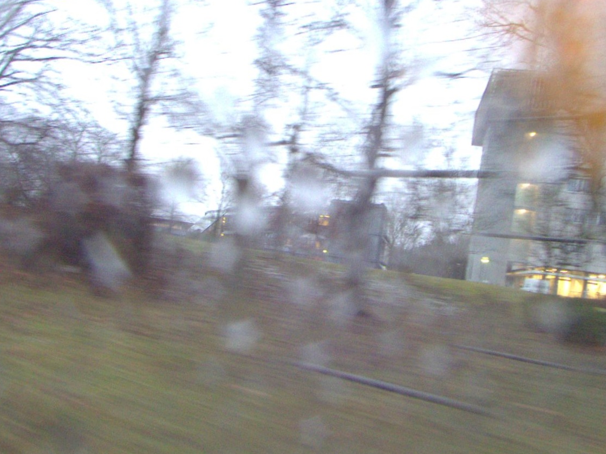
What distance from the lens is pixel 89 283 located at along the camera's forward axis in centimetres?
1064

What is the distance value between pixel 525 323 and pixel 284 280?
8.67 m

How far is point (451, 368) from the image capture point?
8263mm

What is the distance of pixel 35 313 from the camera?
8.01 meters

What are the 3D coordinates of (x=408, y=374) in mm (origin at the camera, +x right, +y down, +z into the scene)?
(1502, 2012, 7424)

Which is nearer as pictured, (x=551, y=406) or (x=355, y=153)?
(x=355, y=153)

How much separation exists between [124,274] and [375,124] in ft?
32.9

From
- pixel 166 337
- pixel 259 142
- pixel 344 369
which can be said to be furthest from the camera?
pixel 259 142

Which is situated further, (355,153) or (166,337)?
(166,337)

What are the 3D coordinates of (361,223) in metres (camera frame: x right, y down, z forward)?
(1.62, -0.09, 14.84)

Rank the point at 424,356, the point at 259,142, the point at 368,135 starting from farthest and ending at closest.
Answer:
the point at 424,356 > the point at 259,142 > the point at 368,135

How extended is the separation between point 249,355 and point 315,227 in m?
36.8

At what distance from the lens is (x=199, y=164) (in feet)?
28.5

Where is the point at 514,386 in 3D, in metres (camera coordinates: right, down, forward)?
(2.98, 2.16, 7.30)

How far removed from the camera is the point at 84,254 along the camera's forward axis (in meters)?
11.2

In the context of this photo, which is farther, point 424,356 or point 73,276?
point 73,276

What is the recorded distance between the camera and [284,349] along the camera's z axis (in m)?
8.01

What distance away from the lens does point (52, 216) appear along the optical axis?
10.8 m

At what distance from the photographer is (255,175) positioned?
866 centimetres

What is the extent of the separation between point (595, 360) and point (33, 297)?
36.8 ft

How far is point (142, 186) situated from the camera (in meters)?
12.3

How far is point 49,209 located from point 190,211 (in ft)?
10.7

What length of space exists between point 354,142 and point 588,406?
5593mm
